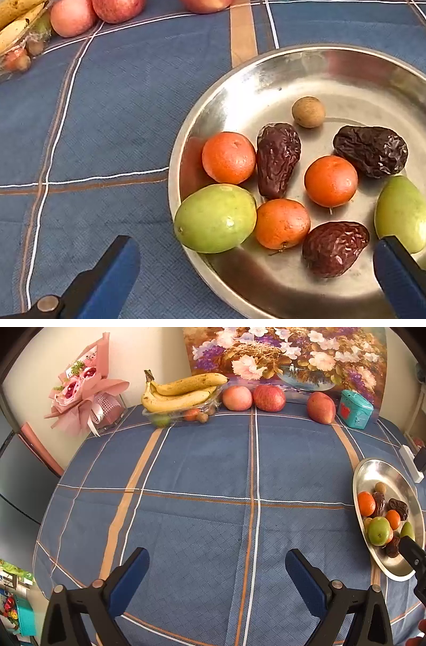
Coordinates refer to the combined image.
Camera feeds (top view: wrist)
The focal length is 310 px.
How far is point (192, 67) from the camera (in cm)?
29.9
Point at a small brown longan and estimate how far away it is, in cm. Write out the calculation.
Position in the image: (308, 112)
Edges: (292, 113), (326, 113)
Size in the image = 326 − 292 = 34 px
Physical size ≈ 2.7 cm
Depth = focal length × physical size ÷ size in the image = 310 × 2.7 ÷ 34 = 24.6 cm
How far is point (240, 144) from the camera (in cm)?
21.8
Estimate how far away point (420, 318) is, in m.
0.07
